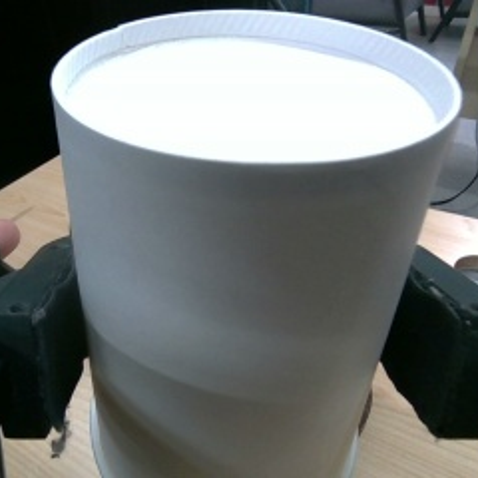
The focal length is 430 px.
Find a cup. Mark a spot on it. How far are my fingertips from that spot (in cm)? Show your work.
Where the fingertips would meet: pixel (226, 263), depth ≈ 11.2 cm
Cup: pixel (249, 200), depth ≈ 4.8 cm
Ahead = object depth − fingertip depth = 4.8 − 11.2 = -6.4 cm
Right of the fingertips ≈ -0.2 cm
Down from the fingertips ≈ -1.1 cm
Distance = √(ahead² + right² + down²) = √((-6.4)² + (-0.2)² + (-1.1)²) = 6.5 cm
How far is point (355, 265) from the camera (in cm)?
5.7
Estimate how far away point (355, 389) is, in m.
0.075
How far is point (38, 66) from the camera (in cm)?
128.5
